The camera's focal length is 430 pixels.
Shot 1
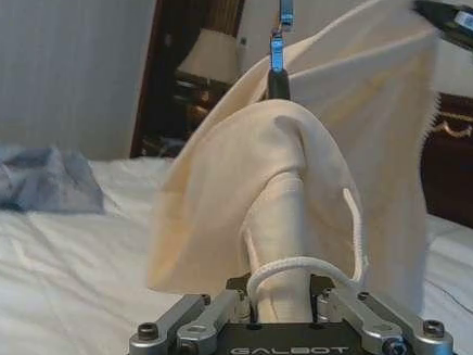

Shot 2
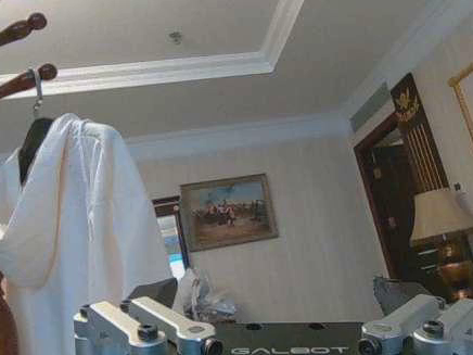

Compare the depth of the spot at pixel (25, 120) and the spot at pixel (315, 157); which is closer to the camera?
The spot at pixel (25, 120)

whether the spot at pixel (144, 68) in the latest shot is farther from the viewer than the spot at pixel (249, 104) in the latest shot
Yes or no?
No

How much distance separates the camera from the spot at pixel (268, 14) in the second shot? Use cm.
277 cm

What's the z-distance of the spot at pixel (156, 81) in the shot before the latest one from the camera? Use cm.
379 cm

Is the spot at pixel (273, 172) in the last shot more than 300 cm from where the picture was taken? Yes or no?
Yes

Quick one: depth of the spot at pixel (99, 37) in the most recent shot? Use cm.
266 cm

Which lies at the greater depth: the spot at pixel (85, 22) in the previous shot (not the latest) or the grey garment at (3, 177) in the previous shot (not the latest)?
The spot at pixel (85, 22) in the previous shot (not the latest)

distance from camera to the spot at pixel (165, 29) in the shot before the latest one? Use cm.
372 cm

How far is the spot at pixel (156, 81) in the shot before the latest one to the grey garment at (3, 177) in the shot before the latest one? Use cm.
290 cm

